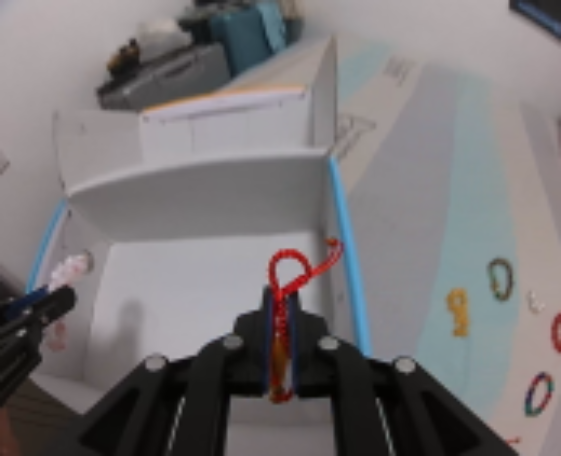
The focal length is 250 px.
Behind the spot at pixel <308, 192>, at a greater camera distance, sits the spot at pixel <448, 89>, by 14.0 inches.
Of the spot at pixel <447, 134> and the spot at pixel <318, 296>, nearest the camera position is the spot at pixel <318, 296>.
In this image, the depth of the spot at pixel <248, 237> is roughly 12.3 inches.
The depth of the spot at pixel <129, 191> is 9.6 inches.
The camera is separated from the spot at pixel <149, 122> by 16.4 inches.
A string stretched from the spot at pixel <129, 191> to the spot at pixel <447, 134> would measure 24.8 inches.
